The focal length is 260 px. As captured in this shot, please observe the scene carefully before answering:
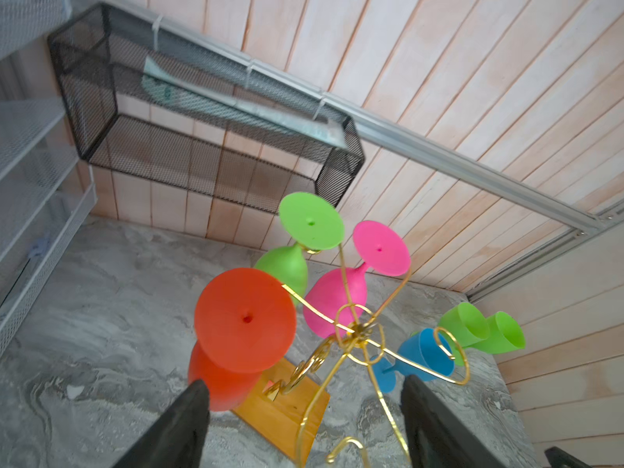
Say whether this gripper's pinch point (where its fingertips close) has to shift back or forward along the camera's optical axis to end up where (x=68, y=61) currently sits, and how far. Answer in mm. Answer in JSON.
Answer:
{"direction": "forward", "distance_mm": 147}

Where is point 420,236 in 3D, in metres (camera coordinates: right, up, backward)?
(0.294, -0.007, -0.723)

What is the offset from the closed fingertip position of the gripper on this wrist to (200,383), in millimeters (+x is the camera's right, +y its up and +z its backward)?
(-35, 5, 5)

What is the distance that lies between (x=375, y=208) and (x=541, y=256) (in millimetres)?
554

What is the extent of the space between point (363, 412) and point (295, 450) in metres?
0.175

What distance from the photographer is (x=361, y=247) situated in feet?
0.980

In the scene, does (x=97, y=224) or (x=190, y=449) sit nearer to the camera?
(x=190, y=449)

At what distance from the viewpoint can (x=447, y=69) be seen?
43.0 centimetres

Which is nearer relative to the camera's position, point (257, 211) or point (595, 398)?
point (257, 211)

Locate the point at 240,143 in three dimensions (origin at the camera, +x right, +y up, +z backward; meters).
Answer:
(-0.133, 0.154, -0.482)

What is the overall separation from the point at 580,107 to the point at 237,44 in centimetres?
60.2

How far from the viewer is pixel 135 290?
1.601ft

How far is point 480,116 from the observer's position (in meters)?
0.491

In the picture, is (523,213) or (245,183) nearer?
(245,183)

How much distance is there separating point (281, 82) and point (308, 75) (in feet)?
0.215

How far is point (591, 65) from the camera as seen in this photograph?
1.457 ft

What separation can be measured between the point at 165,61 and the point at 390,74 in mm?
326

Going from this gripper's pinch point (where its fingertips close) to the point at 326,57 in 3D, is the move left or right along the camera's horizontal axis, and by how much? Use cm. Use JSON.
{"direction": "right", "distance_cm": 2.5}

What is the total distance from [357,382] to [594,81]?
0.668 m

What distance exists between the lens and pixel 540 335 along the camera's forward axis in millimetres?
768

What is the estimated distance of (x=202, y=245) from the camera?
1.976ft

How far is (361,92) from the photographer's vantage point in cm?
44.2

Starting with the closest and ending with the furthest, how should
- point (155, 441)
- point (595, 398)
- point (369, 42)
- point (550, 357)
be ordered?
point (155, 441), point (369, 42), point (595, 398), point (550, 357)

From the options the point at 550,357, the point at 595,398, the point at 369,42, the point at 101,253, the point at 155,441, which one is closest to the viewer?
the point at 155,441

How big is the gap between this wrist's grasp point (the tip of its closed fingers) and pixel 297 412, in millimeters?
449

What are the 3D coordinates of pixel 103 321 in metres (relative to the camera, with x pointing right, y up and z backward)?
(-0.360, -0.142, -0.438)

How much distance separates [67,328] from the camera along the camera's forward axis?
16.20 inches
